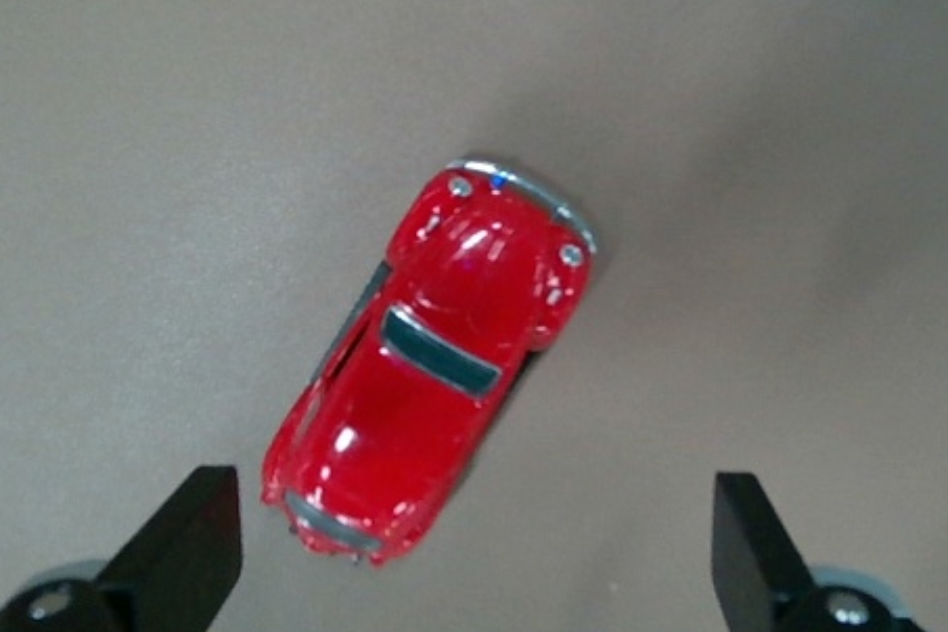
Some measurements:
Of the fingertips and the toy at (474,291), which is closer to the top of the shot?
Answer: the toy at (474,291)
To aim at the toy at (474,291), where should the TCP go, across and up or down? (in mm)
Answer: 4 to the left and 33 up
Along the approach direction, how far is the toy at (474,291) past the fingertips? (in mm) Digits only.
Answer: 34
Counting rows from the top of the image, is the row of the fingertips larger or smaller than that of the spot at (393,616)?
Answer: smaller
